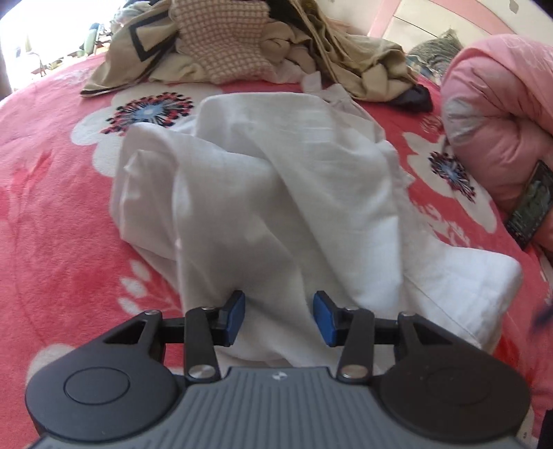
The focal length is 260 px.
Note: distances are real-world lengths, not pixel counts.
the spot at pixel <154, 87> / the spot at pixel <116, 52> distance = 13.3cm
distance from the spot at pixel <67, 301> to the spot at pixel <122, 270> = 6.1cm
the spot at pixel <116, 52> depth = 33.0cm
estimated depth of the spot at pixel <122, 270> = 18.9cm
the spot at pixel <154, 87> to the spot at pixel <325, 222> depth separation = 21.4cm
the spot at pixel <157, 43> camera depth = 33.8cm
